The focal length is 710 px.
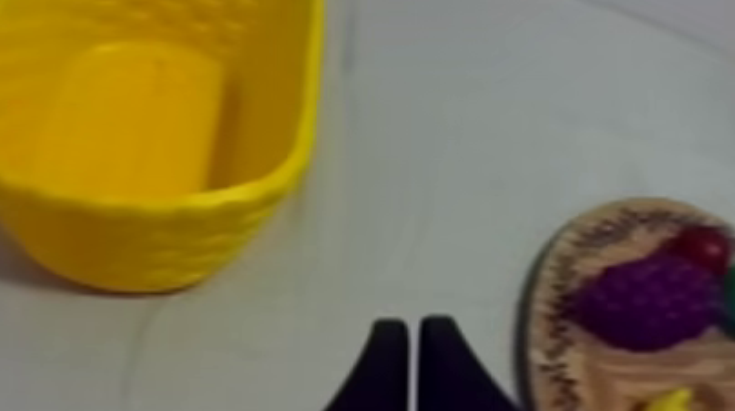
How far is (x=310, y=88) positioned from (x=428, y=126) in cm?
19.9

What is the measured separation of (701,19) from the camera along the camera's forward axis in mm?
737

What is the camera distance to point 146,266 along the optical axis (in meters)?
0.36

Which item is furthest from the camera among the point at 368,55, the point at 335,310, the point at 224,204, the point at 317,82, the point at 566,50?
the point at 566,50

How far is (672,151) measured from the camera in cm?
62.9

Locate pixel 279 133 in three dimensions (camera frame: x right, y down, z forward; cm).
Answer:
(-4.9, -3.9, 38.5)

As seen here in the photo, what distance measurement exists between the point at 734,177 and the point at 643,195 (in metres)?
0.14

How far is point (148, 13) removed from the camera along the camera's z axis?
47.7 centimetres

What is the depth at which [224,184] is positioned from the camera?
45.2 centimetres

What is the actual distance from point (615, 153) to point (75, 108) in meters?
0.45

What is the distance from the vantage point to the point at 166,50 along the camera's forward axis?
49.7 cm

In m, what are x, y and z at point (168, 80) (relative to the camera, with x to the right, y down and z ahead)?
(-0.143, -0.089, 0.487)

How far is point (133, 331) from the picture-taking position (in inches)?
15.49

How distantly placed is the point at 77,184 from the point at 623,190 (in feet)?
1.42

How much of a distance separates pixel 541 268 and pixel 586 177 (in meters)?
0.12

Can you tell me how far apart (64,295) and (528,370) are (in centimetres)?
29.9

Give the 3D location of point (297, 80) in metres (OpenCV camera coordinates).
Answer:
(-0.039, -0.069, 0.388)

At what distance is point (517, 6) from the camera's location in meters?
0.69

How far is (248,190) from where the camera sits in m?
0.33

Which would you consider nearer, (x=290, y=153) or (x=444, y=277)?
(x=290, y=153)

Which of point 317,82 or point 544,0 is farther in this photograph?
point 544,0

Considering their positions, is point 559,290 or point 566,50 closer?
point 559,290

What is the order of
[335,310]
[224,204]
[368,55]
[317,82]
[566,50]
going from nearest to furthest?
1. [224,204]
2. [317,82]
3. [335,310]
4. [368,55]
5. [566,50]
